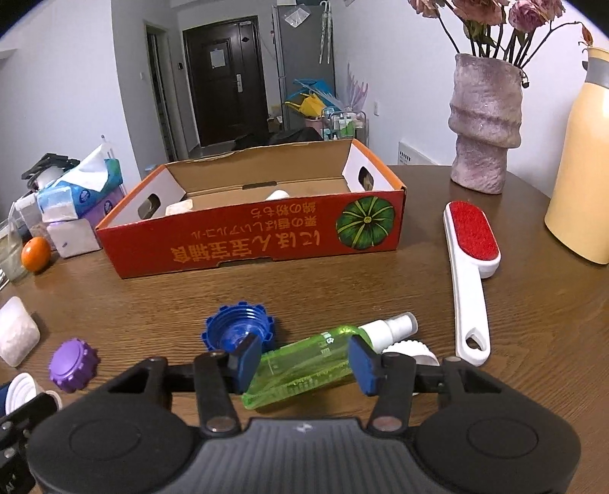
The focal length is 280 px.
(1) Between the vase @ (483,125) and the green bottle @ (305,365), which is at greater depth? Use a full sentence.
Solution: Of the two, the vase @ (483,125) and the green bottle @ (305,365), the farther is the vase.
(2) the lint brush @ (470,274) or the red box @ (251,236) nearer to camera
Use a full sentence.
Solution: Between the lint brush @ (470,274) and the red box @ (251,236), the one that comes first in depth is the lint brush.
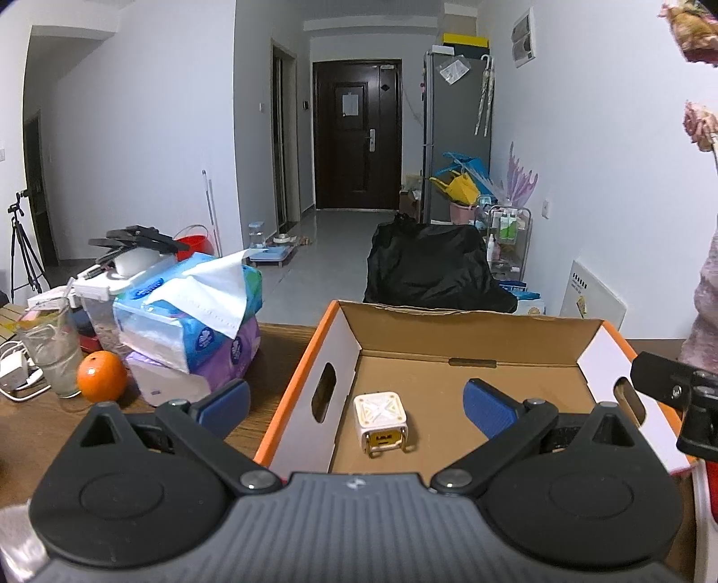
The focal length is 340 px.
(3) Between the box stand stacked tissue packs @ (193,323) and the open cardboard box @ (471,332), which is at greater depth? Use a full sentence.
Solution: Of the two, the box stand stacked tissue packs @ (193,323) and the open cardboard box @ (471,332), the farther is the open cardboard box.
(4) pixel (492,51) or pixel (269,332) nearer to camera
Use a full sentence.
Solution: Between pixel (492,51) and pixel (269,332), the one that comes first in depth is pixel (269,332).
